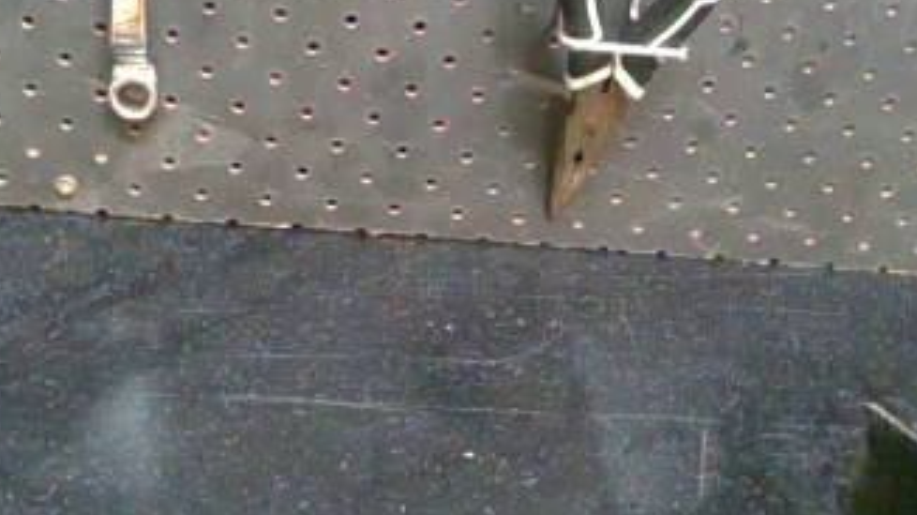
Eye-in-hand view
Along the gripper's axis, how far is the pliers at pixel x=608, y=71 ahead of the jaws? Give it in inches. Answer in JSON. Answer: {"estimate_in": 8.9}
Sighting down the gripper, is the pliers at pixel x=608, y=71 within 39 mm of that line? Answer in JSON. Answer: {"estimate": false}
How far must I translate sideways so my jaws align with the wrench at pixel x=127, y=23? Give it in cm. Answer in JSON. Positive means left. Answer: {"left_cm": 10.9}
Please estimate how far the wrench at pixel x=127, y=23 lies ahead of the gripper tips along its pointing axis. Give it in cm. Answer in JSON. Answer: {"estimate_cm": 23.4}
